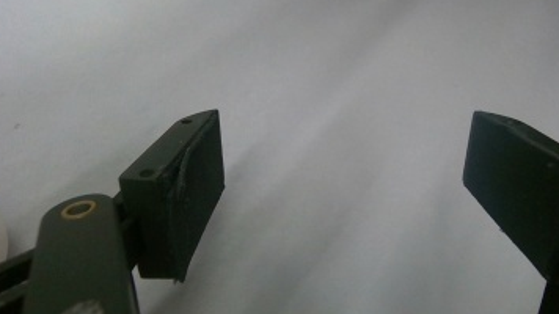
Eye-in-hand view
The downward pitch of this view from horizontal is 69 degrees.
